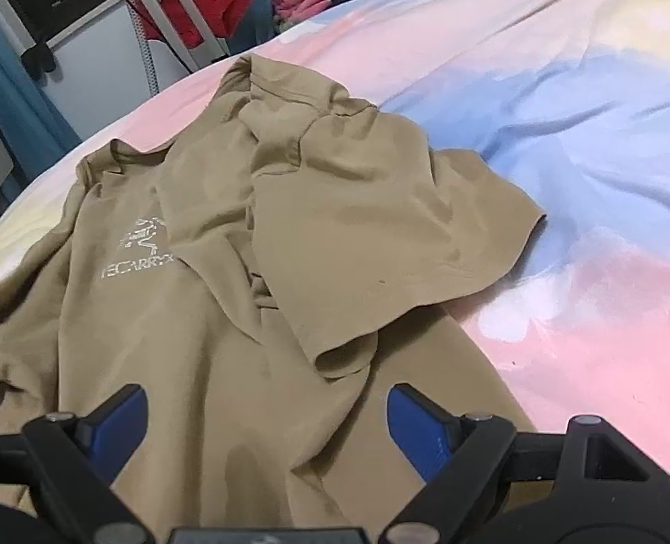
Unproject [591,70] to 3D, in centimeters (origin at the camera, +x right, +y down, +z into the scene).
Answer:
(20.4, -15.4, 33.0)

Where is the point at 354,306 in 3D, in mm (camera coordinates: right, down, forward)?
(8, 14, 212)

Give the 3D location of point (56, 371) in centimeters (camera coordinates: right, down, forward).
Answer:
(-17.5, 6.4, 27.8)

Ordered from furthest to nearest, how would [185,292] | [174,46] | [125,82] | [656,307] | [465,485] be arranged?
[125,82] > [174,46] > [185,292] > [656,307] > [465,485]

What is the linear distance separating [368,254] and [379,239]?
0.44 inches

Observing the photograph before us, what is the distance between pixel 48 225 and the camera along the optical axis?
1.654 feet

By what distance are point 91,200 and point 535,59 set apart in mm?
425

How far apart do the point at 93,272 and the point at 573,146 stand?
13.95 inches

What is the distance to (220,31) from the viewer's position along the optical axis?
1284 mm

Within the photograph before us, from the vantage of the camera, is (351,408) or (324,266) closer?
(351,408)

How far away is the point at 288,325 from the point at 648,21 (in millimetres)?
419

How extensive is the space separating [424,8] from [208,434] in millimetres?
478

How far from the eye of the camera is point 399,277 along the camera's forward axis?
220 mm

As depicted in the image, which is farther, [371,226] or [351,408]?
[371,226]

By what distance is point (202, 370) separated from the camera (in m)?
0.243

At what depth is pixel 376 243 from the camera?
238 millimetres

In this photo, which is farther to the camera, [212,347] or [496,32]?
[496,32]

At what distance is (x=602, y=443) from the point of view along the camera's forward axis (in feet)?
0.258

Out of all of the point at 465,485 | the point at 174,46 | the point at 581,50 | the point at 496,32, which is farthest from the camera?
the point at 174,46

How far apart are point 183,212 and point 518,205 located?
239 mm

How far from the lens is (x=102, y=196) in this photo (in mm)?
450

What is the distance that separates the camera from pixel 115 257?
1.208ft

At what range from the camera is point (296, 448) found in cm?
19.0
